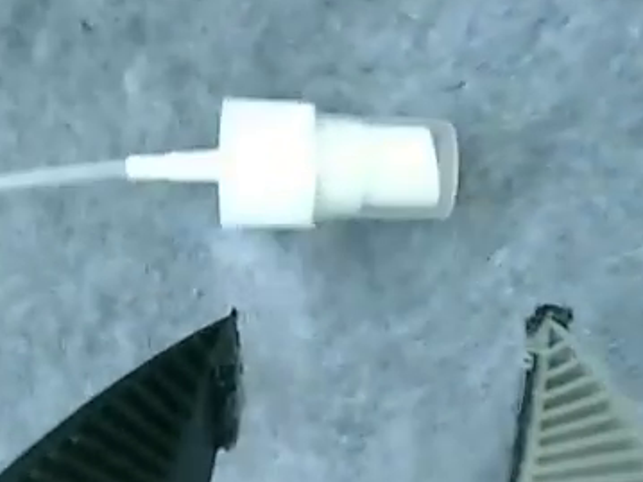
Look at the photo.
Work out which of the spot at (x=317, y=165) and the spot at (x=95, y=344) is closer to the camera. spot at (x=317, y=165)
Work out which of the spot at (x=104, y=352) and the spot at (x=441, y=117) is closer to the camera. spot at (x=441, y=117)
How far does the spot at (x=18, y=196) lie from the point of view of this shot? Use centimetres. 16.1
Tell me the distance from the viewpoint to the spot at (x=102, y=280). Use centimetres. 16.8
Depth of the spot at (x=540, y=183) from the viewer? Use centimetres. 15.7
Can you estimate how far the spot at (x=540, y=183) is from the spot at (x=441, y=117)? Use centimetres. 2.3
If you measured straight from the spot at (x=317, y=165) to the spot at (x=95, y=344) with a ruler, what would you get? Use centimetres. 7.1
